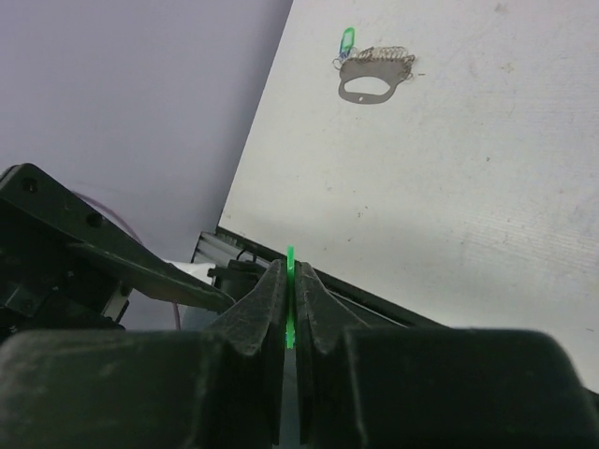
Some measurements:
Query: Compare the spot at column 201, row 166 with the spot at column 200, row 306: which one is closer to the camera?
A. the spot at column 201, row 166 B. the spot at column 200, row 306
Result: B
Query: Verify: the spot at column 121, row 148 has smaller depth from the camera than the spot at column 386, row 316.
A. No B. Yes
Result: A
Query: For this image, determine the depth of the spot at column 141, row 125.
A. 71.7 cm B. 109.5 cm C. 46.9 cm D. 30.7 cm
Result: A
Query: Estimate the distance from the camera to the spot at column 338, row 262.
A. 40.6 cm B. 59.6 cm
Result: B
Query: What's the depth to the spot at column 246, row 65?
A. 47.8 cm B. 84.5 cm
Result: B
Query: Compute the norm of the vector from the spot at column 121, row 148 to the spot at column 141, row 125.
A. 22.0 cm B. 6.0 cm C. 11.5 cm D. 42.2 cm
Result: B
